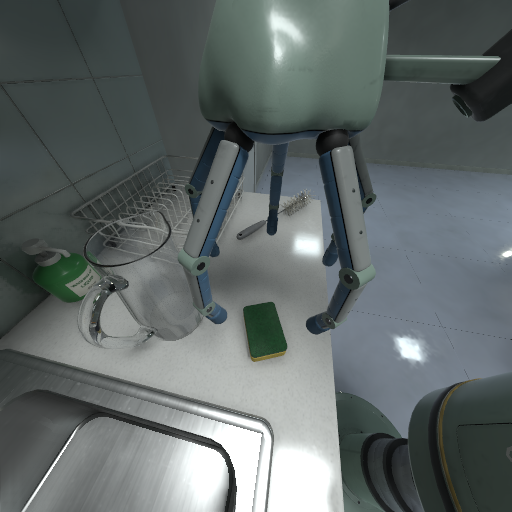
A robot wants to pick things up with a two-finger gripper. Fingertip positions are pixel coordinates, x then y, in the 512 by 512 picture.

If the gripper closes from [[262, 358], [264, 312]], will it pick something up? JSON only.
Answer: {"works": false, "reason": "too_narrow"}

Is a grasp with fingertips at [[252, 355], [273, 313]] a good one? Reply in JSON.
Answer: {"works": false, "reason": "too_narrow"}

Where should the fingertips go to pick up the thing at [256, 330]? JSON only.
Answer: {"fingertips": [[241, 336], [284, 327]]}

